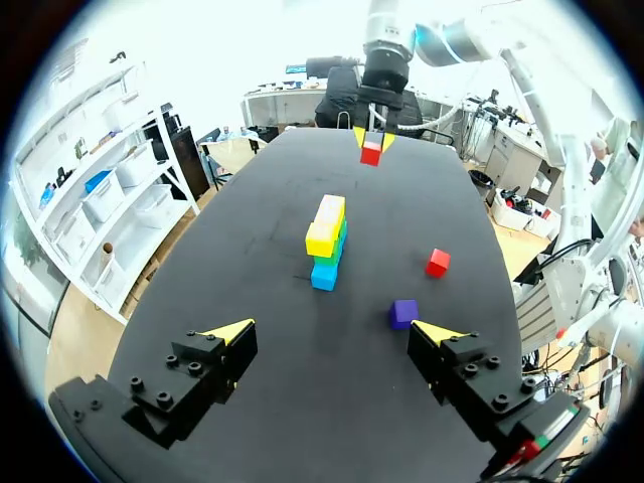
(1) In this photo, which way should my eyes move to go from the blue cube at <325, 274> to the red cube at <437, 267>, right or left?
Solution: right
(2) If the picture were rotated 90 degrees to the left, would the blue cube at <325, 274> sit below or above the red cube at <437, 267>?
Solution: below
